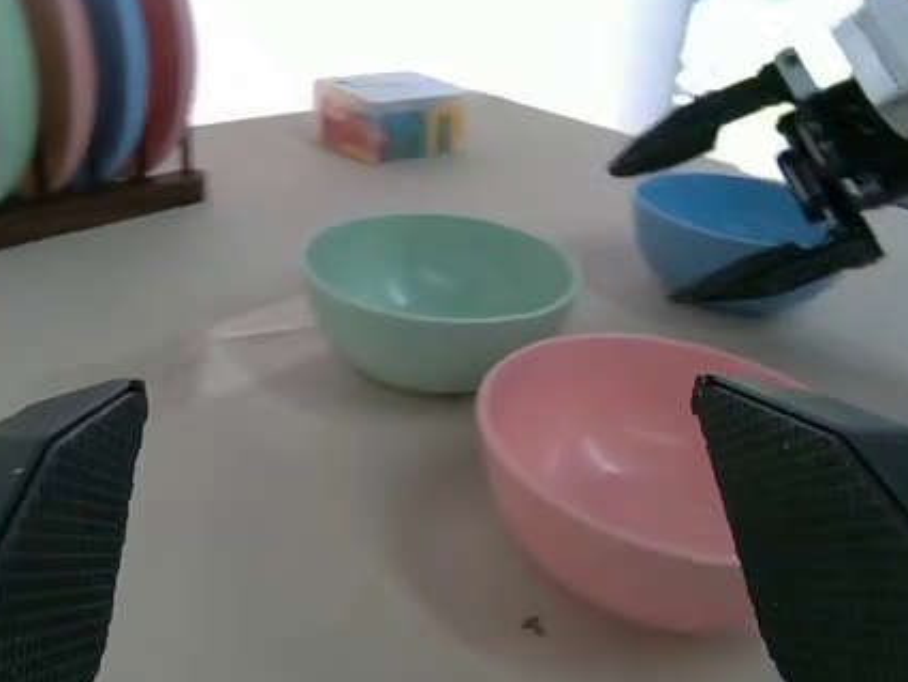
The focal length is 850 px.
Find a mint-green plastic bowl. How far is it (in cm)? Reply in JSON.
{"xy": [424, 298], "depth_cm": 46.2}
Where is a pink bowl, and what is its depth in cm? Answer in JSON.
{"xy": [595, 452], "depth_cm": 33.8}
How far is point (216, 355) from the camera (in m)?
0.425
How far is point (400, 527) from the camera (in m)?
0.311
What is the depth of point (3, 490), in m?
0.069
